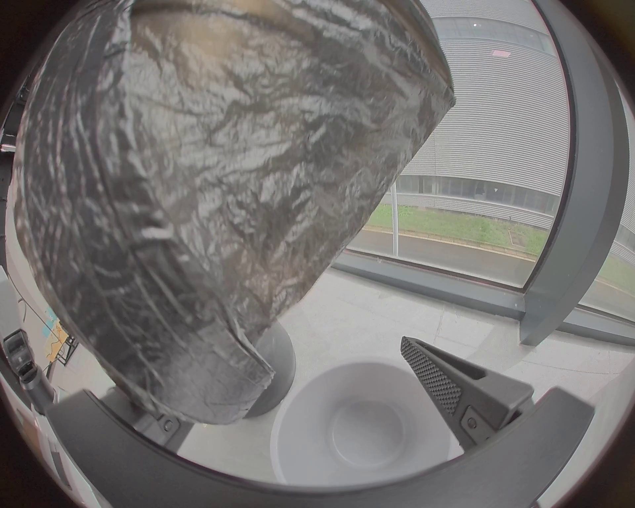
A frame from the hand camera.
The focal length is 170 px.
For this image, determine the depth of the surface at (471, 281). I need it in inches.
approximately 16.4 in
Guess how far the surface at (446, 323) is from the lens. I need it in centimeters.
approximately 40.2 cm
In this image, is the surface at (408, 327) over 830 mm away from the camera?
no
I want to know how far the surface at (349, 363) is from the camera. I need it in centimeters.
approximately 21.9 cm
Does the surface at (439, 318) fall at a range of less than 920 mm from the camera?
yes
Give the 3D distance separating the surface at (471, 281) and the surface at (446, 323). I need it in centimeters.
approximately 15.5 cm
